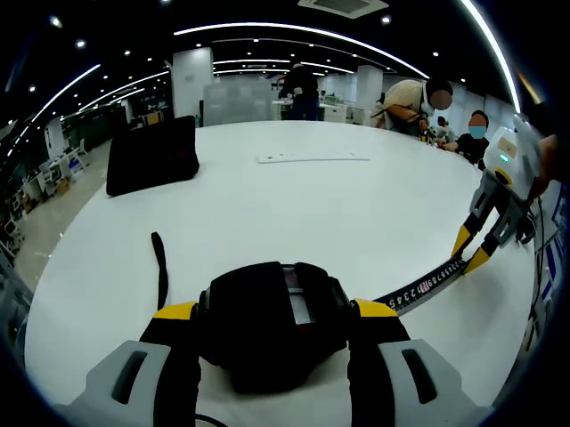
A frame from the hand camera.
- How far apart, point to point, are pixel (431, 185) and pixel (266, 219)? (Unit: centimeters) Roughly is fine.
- Roughly 46 cm in a straight line.
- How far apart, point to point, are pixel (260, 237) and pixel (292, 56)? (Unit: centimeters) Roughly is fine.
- Roughly 644 cm in a straight line.
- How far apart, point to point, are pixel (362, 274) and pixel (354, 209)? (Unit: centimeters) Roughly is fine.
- Roughly 12 cm in a straight line.
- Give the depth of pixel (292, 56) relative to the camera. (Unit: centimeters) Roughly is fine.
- That's 426 cm.
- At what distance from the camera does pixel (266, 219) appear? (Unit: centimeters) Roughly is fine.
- Depth: 26 cm.
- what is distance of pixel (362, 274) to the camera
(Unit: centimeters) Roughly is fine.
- Looks like 18 cm.
